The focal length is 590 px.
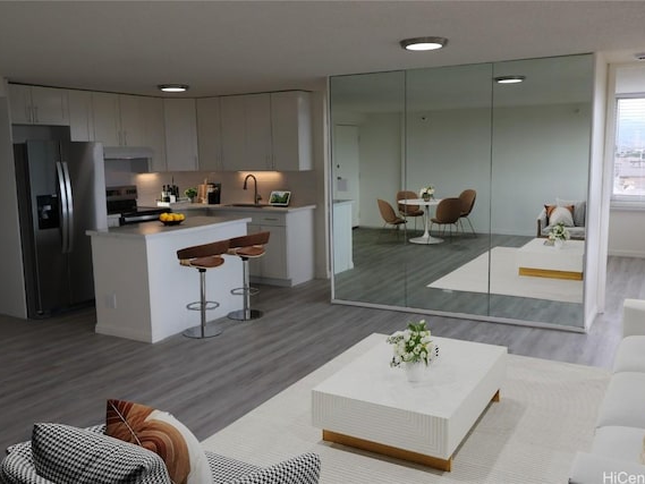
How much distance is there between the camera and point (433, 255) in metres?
6.02

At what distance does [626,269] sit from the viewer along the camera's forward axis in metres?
8.11

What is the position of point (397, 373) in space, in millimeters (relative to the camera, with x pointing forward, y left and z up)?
(3533, -449, -789)

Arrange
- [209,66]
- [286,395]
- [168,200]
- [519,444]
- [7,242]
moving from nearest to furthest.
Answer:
[519,444] → [286,395] → [209,66] → [7,242] → [168,200]

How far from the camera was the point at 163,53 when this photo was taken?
184 inches

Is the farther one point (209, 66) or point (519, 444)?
point (209, 66)

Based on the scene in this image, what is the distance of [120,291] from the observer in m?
5.48

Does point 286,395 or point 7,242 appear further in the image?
point 7,242

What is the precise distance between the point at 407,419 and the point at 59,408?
2.37 metres

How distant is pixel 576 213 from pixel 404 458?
10.1 ft

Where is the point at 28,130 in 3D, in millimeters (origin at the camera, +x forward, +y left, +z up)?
(6296, 3101, 1174)

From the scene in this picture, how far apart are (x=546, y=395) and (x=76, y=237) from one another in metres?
5.06

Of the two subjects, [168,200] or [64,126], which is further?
[168,200]

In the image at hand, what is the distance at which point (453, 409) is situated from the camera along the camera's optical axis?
3031 millimetres

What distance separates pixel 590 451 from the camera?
3.10m

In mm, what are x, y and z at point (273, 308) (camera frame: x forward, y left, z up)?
(6401, 527, -724)

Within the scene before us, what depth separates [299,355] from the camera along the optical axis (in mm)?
4891

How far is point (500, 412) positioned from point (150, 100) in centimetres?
611

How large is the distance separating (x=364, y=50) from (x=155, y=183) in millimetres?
4616

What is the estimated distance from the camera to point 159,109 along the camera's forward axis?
314 inches

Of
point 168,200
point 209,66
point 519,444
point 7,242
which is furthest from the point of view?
point 168,200

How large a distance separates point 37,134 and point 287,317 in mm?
3328

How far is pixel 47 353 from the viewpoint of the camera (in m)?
5.10
